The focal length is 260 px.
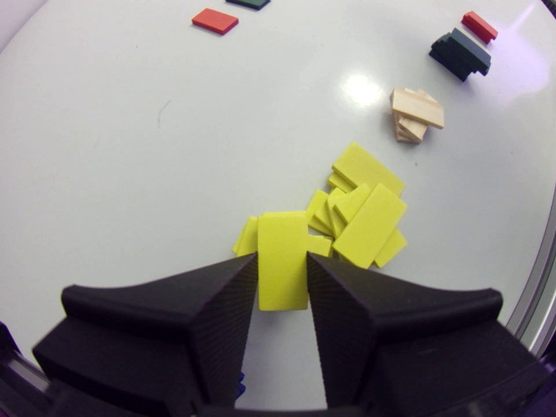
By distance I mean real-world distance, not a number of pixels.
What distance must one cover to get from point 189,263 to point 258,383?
87 millimetres

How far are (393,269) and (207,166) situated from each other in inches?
5.26

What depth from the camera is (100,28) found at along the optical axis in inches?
7.88

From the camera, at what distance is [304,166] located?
16.1 centimetres

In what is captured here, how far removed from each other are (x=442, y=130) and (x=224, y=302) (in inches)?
7.37

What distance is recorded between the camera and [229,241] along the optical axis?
0.505ft

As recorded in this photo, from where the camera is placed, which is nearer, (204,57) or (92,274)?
(92,274)

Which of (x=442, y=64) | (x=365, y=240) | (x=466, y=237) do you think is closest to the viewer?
(x=365, y=240)

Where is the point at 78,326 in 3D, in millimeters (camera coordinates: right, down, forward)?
(-47, 29, 44)

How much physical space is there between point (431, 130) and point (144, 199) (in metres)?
0.21

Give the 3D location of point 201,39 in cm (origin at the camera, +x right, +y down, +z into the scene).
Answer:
(-6.6, -14.4, 18.5)

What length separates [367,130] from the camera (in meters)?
0.17

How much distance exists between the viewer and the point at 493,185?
15.5 cm

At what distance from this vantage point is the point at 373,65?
0.18 m

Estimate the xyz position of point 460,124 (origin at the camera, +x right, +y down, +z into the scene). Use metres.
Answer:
(0.146, -0.064, 0.165)

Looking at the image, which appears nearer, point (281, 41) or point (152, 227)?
point (152, 227)

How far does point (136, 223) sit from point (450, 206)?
0.21 meters

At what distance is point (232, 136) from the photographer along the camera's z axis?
0.545ft

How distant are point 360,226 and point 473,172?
116 mm

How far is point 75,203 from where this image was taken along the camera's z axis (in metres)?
0.16

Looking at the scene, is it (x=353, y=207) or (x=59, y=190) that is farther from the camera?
(x=59, y=190)

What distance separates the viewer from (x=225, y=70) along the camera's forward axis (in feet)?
0.58

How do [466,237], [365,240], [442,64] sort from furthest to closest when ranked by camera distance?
[442,64], [466,237], [365,240]
